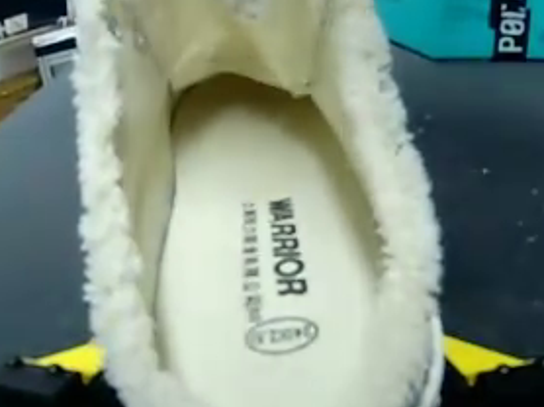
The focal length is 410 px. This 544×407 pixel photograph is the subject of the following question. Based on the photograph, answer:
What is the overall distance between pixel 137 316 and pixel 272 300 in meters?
0.039

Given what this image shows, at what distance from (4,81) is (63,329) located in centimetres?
317.4

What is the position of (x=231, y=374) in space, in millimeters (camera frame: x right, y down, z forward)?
(-8, 35, 79)

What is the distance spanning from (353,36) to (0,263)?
17.6 centimetres

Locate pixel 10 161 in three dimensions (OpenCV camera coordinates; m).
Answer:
(-0.198, -0.030, 0.264)

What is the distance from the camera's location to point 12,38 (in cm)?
223.2

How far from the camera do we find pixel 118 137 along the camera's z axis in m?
0.095

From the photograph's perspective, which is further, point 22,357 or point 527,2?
point 527,2

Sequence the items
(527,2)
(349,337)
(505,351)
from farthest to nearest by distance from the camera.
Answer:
(527,2)
(505,351)
(349,337)

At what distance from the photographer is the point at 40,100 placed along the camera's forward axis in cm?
41.1

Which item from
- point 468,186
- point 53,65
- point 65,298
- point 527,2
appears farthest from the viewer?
point 53,65

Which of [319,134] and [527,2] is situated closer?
[319,134]

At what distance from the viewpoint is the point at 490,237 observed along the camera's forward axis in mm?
153

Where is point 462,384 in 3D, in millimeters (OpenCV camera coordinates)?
(41, 40, 76)

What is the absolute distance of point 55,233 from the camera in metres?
0.180

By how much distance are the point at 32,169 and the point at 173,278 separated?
0.662ft

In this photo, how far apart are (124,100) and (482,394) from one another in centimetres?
10.9

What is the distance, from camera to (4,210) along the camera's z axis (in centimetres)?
20.3

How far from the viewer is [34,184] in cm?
22.6

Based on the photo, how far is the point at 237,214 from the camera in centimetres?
12.7

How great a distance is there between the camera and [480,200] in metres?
0.177

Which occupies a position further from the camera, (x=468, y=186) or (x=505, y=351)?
(x=468, y=186)

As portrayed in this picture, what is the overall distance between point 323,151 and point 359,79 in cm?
4.8
